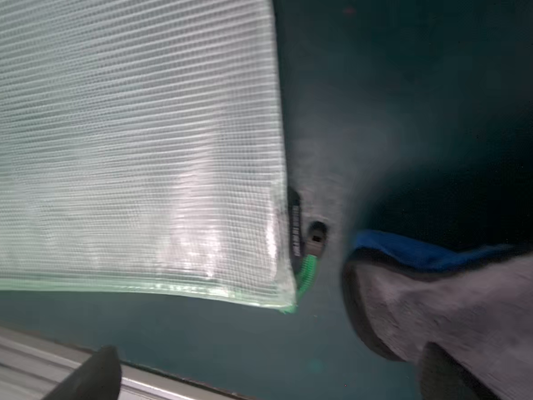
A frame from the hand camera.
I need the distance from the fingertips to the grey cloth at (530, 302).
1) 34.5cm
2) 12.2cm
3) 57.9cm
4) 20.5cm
2) 12.2cm
